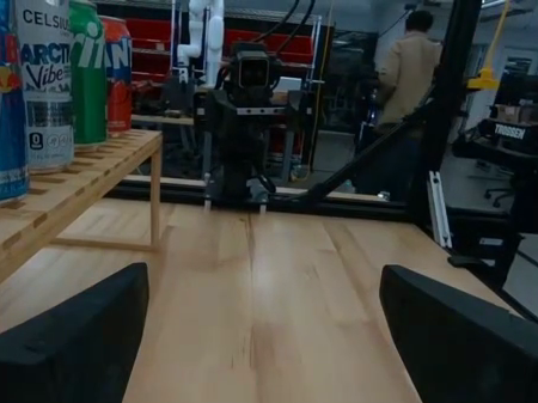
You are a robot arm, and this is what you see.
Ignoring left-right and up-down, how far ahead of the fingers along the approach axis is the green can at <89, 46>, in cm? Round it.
approximately 26 cm
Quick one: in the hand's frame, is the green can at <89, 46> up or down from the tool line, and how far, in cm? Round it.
up: 8 cm
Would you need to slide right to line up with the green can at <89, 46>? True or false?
false
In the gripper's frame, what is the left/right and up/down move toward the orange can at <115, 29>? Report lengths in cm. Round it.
left: 14 cm, up: 10 cm
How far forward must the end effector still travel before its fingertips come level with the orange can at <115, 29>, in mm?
approximately 343 mm
